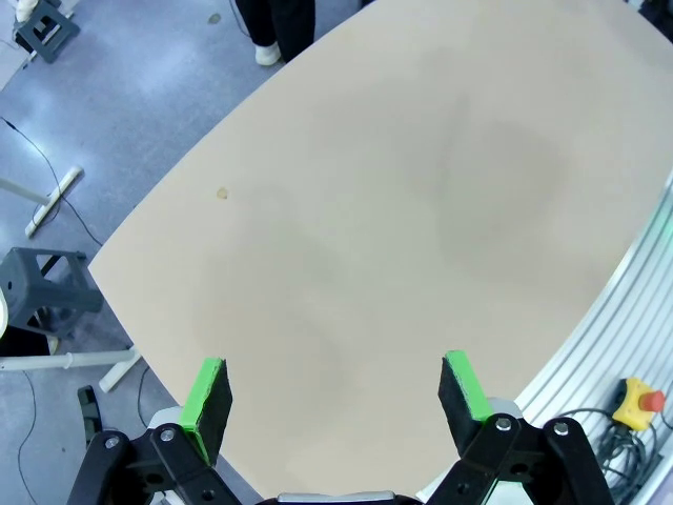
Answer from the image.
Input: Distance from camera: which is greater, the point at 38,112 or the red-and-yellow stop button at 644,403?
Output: The point at 38,112 is farther.
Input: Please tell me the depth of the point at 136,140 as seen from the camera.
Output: 64.4 inches from the camera.
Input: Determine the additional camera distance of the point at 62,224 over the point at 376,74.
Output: Estimated 42.1 inches.
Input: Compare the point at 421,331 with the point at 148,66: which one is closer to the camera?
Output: I'd say the point at 421,331.
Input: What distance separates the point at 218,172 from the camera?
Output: I'd say 21.8 inches.
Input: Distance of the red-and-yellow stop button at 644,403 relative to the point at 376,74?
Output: Best guess: 28.2 inches.
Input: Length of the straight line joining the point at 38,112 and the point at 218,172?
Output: The distance is about 91.6 inches.
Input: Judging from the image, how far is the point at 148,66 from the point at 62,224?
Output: It comes to 37.7 inches.
